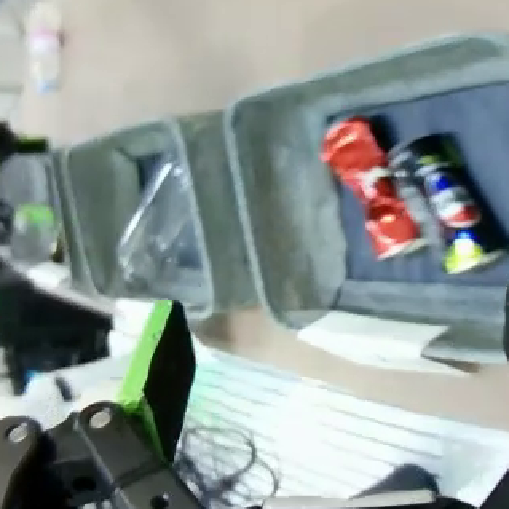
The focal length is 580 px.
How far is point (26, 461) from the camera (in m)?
0.08
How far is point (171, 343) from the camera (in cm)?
12.6
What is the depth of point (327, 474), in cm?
79.9
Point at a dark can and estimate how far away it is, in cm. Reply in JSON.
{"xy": [428, 163], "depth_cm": 45.8}
